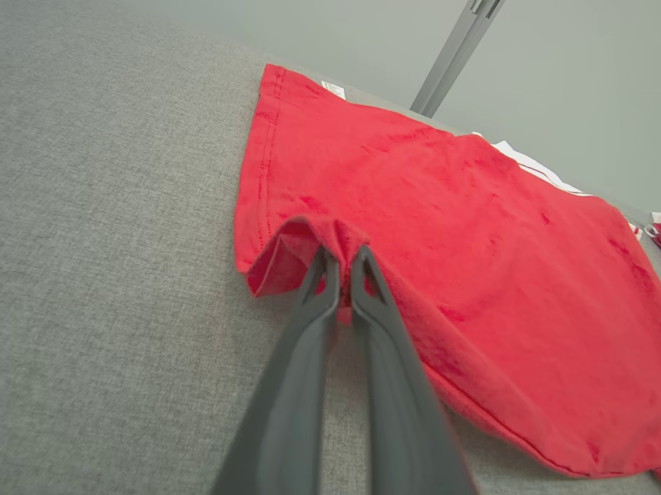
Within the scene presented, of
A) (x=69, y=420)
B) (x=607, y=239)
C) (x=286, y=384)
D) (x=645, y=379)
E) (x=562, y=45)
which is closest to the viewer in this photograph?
(x=286, y=384)

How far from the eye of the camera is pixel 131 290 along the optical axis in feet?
0.467

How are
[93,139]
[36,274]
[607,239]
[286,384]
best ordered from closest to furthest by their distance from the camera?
[286,384] → [36,274] → [93,139] → [607,239]

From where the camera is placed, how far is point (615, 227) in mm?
343

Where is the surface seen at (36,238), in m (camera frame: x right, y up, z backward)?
(-0.126, 0.004, -0.141)

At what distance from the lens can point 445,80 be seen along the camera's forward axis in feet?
2.183

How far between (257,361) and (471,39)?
71.2cm

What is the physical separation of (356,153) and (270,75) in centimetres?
10.7

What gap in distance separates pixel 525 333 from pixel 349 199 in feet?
0.462

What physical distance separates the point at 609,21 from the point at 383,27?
17.14 inches

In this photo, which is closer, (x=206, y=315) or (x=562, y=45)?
(x=206, y=315)

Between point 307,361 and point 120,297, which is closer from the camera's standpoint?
point 307,361

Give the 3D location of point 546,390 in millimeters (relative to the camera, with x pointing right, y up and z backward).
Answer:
(124, -82, -190)

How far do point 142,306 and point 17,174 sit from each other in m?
0.094

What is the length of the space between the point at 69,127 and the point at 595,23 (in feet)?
2.793

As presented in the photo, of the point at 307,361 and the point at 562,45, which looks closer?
the point at 307,361

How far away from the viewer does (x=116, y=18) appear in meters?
0.288

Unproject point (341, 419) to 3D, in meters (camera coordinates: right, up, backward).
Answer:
(0.005, -0.072, -0.143)

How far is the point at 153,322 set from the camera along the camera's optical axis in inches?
5.45

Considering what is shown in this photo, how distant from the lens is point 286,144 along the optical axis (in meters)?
0.241

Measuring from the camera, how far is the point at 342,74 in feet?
2.135

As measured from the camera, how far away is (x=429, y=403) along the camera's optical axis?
61 mm

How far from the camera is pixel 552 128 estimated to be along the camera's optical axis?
2.451 ft
